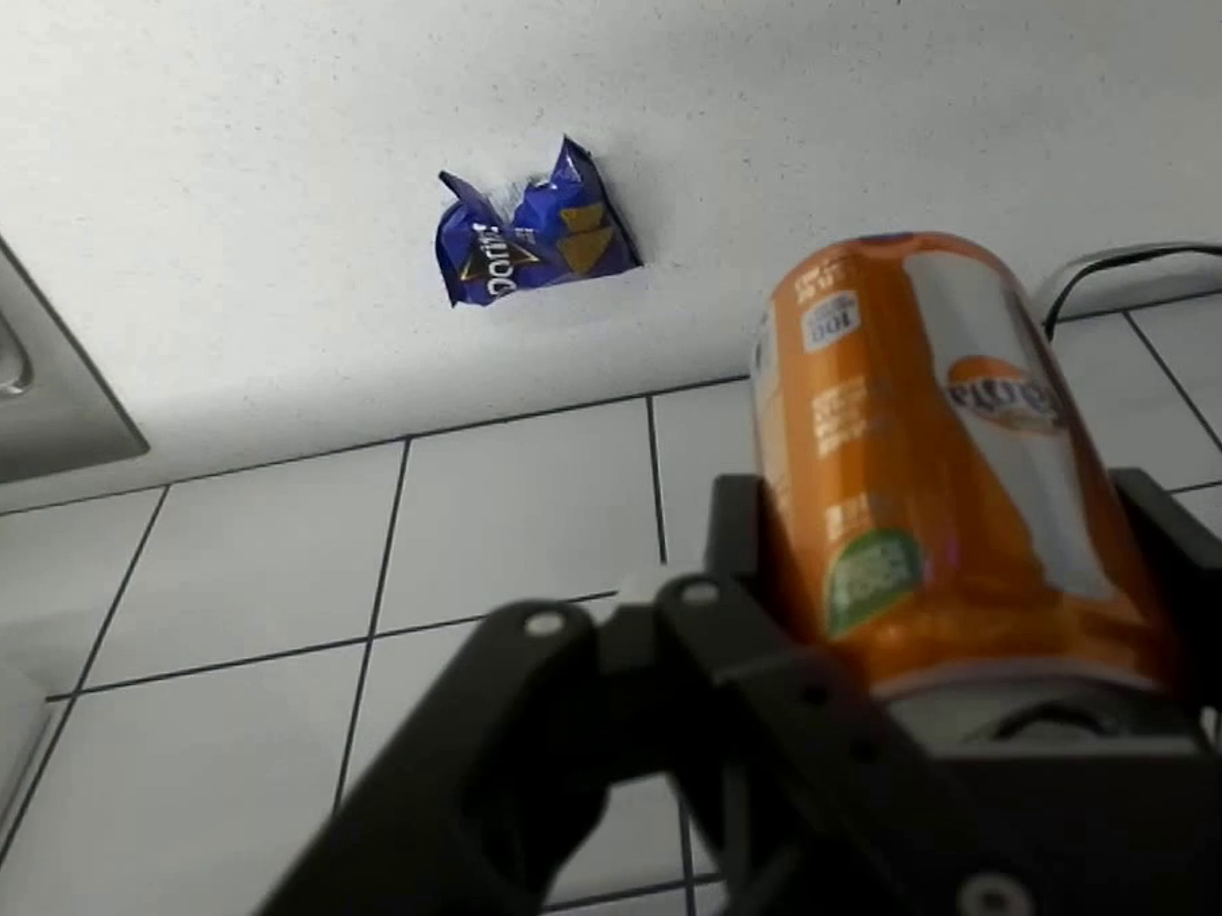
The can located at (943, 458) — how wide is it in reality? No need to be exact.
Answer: About 0.05 m, judging by the image.
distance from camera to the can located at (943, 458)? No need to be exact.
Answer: About 0.13 m.
